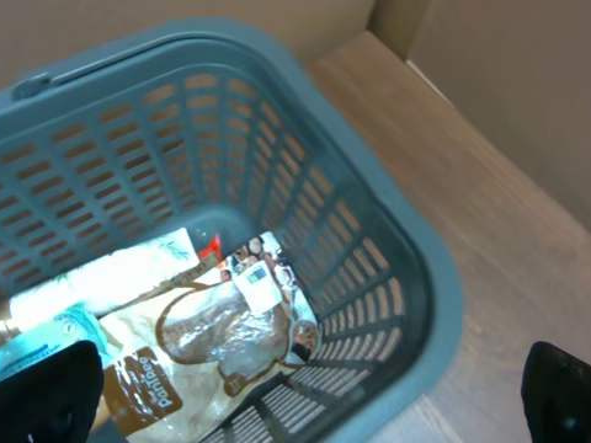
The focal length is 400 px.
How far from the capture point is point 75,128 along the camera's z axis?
0.979ft

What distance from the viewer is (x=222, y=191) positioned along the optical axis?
0.477 m

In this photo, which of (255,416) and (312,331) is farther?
(312,331)

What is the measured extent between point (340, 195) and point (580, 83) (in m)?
0.460

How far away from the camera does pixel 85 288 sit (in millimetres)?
419

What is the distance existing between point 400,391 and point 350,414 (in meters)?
0.030

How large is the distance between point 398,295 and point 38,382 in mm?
258

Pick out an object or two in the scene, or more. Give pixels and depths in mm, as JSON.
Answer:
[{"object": "brown pouch", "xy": [218, 335], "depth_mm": 416}, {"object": "grey basket", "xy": [404, 246], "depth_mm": 244}]

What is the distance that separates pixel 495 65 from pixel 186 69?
1.711ft

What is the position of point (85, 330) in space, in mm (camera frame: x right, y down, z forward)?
(-203, 106, 391)

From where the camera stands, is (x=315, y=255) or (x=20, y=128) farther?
(x=315, y=255)

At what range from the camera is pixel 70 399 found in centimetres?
8.1

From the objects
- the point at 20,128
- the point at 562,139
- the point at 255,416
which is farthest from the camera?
the point at 562,139

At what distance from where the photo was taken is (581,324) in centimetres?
54.6

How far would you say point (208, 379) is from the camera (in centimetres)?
40.5

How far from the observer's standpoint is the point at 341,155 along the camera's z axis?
260mm

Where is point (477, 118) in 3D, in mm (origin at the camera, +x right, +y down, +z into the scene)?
(314, -178, 681)

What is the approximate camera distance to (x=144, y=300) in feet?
1.437
